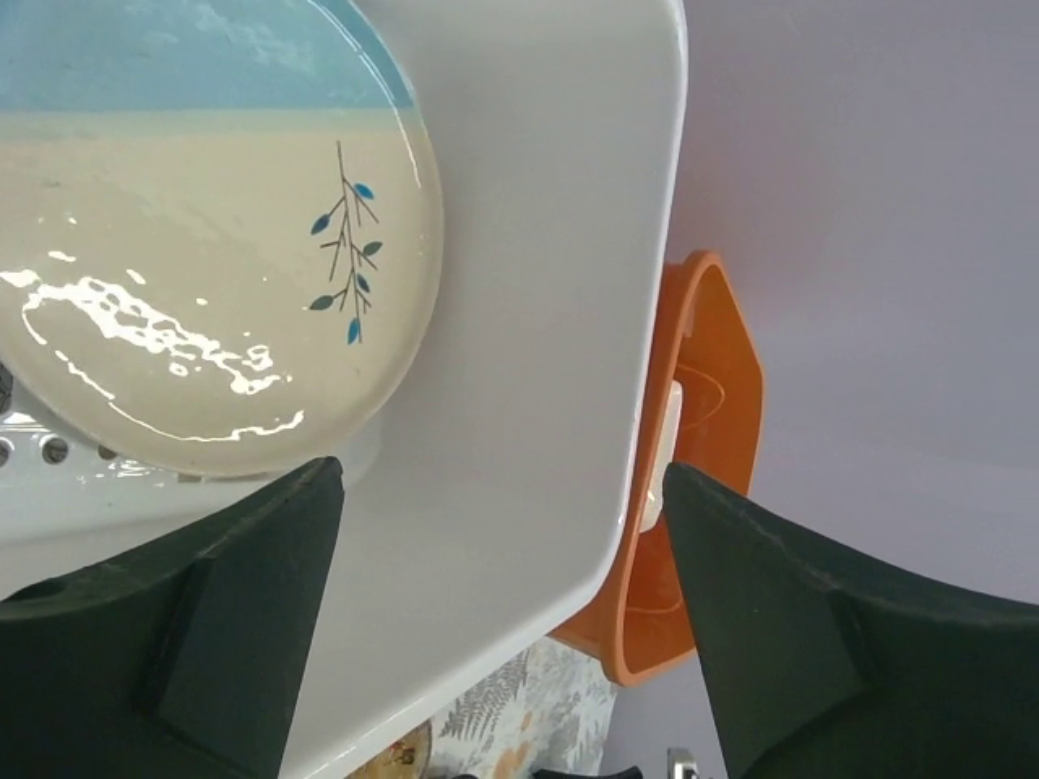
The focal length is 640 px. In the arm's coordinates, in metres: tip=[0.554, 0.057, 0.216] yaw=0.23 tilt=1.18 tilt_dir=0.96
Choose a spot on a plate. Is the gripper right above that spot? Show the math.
Plate: pixel (221, 215)
Spot straight below the gripper: (99, 396)
Gap right in the picture ≈ 0.050 m
Gap up in the picture ≈ 0.066 m
Picture right, in the arm's axes = (cos(yaw), sin(yaw)) = (cos(0.23), sin(0.23)) = (0.974, 0.228)
Picture up, in the arm's axes = (-sin(yaw), cos(yaw)) = (-0.228, 0.974)
Move = gap right × picture right + gap up × picture up = 0.050 × (0.974, 0.228) + 0.066 × (-0.228, 0.974) = (0.034, 0.076) m
New position = tip + move = (0.554, 0.057) + (0.034, 0.076) = (0.588, 0.133) m
Length of the move = √(0.034² + 0.076²) = 0.083 m
Lined up (within 0.02 m)? 0.083 ≥ 0.02, so no
